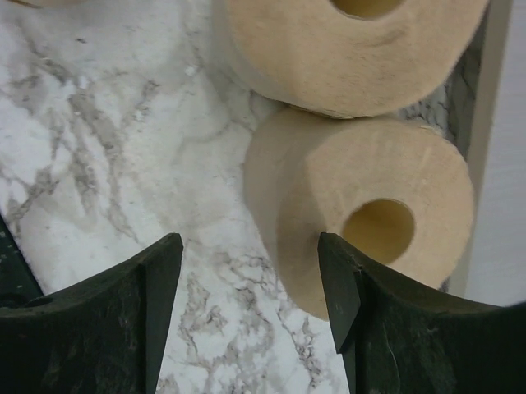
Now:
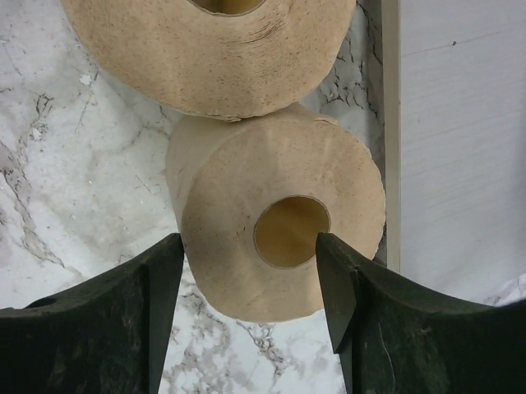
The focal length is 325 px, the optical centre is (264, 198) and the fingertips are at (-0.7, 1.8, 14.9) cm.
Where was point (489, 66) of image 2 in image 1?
out of view
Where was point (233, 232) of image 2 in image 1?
[323, 225]
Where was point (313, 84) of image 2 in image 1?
[425, 93]
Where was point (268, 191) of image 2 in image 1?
[363, 190]
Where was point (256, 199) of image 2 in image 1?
[351, 197]
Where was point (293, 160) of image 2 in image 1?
[392, 163]
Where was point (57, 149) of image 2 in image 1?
[153, 132]
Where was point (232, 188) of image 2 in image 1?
[331, 182]
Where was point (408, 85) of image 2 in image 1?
[504, 107]
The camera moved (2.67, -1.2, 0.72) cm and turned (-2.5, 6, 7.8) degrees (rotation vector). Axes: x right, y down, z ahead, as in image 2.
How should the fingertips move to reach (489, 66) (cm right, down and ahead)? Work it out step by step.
Same point in image 1: out of view, so can't triangulate
Depth by eye ≈ 21.1 cm
Right of the camera ≈ 14.8 cm
Down from the camera ≈ -8.8 cm
From the fingertips = (right, down, depth) − fingertips = (14.8, -8.8, 21.1) − (-0.7, 1.8, 14.9) = (15.5, -10.6, 6.2) cm
Between the fingers? no
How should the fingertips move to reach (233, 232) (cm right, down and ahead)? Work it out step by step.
Same point in image 1: (323, 225)
Lens distortion: small
With the camera's turn undone = (323, 225) rotated by (2.5, -6, -7.8) degrees = (290, 205)
Disparity in x = 290 − 233 = 57 px
Pixels from centre = 290 − 264 = 26 px
Depth = (focal length × move right − pixels from centre × move ahead) / disparity = (325 × 2.67 − 26 × 0.72) / 57 = (867.75 − 18.72) / 57 = 849.03 / 57 = 14.9 cm
Right of the camera = (x − centre x) × depth / focal length = (233 − 264) × 14.9 / 325 = -1.4 cm
Down from the camera = (y − centre y) × depth / focal length = (232 − 198) × 14.9 / 325 = 1.6 cm
From the fingertips = (right, down, depth) − fingertips = (-1.4, 1.6, 14.9) − (-0.7, 1.8, 14.9) = (-0.7, -0.2, 0.0) cm
Between the fingers? yes
